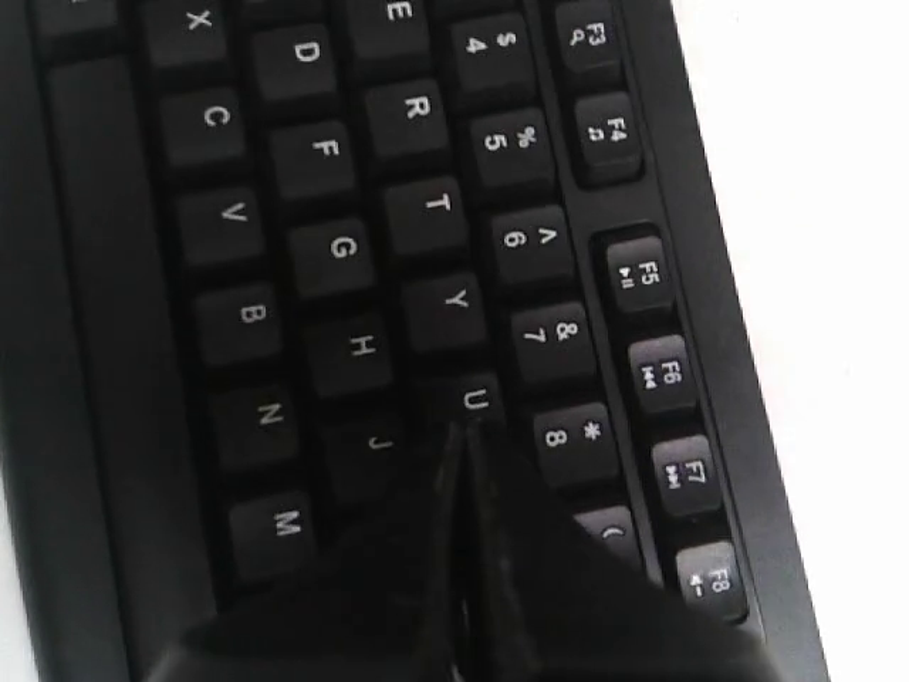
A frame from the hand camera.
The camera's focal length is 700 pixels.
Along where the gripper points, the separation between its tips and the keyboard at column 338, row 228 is 1.1 inches.
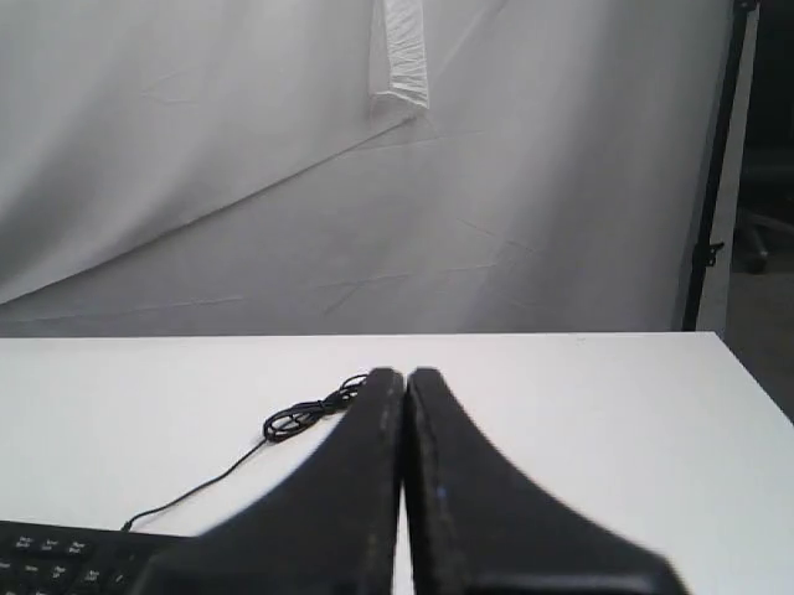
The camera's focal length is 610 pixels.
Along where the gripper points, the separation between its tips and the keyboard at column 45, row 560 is 8.1 inches.
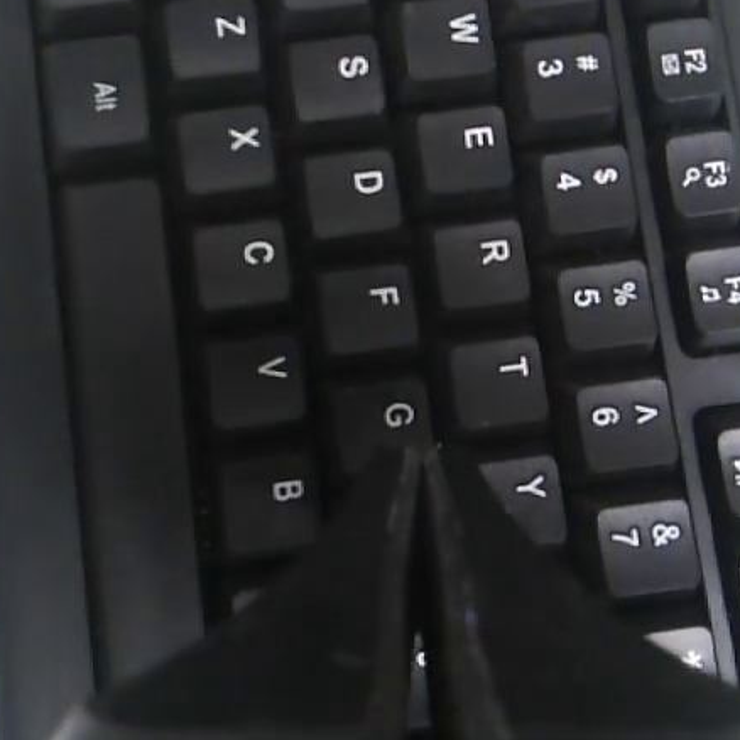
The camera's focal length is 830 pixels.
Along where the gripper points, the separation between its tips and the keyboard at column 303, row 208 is 1.2 inches.
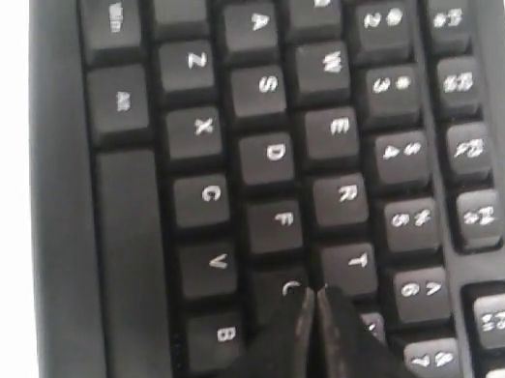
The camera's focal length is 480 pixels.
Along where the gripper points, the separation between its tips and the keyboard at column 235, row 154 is 1.2 inches.
